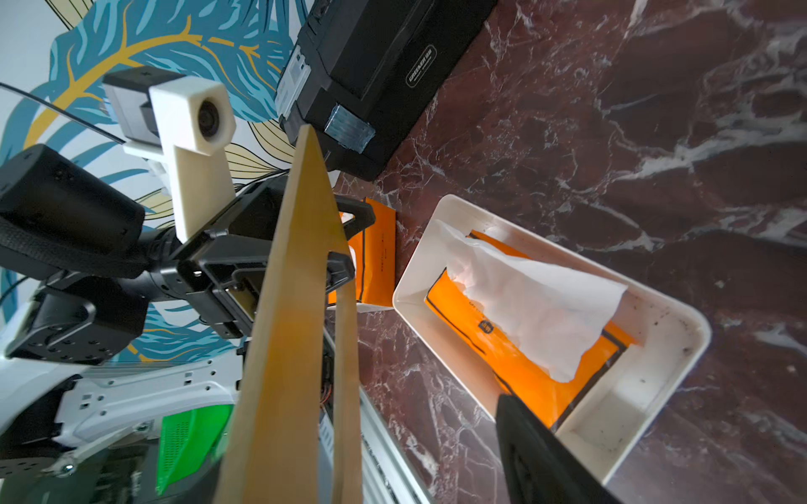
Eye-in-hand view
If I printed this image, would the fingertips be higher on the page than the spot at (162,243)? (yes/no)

No.

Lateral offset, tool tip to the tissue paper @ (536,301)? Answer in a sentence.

With respect to the gripper tips, the lateral displacement of the tissue paper @ (536,301) is 10.6cm right.

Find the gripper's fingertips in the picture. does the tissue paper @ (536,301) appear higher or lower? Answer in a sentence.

In the picture, the tissue paper @ (536,301) appears higher than the gripper's fingertips.

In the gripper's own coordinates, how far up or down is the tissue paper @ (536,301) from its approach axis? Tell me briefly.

Move 4.3cm down.

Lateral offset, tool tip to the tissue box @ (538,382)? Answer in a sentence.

With respect to the gripper tips, the lateral displacement of the tissue box @ (538,382) is 10.2cm right.

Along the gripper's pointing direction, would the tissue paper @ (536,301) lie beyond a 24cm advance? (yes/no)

no

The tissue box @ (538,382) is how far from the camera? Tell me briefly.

From the lens, the tissue box @ (538,382) is about 20.6cm away.

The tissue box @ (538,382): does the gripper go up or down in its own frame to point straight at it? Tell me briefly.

Move the gripper down.

